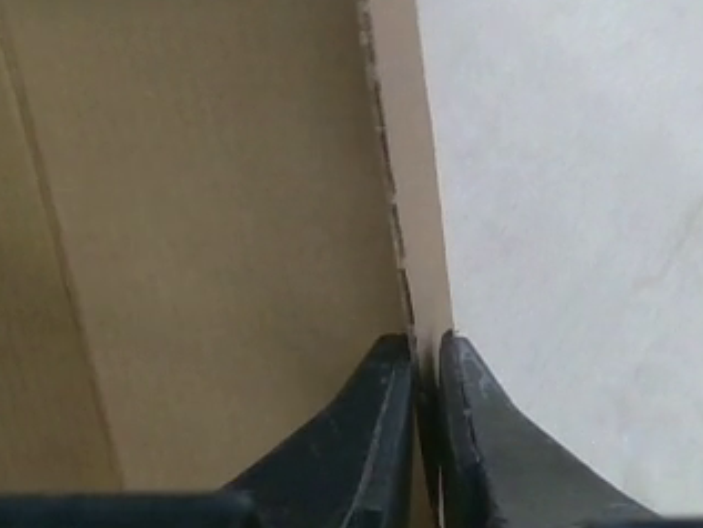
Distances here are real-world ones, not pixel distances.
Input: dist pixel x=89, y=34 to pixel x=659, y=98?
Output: 184 mm
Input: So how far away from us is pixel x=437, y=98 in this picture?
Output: 248 mm
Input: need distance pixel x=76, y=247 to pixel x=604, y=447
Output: 176 mm
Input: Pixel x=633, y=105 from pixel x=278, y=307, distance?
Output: 154 mm
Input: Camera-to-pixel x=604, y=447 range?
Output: 274 mm
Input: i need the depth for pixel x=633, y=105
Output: 271 mm
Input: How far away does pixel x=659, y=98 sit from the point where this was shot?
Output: 275 mm
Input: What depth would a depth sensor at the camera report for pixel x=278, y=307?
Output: 174 mm
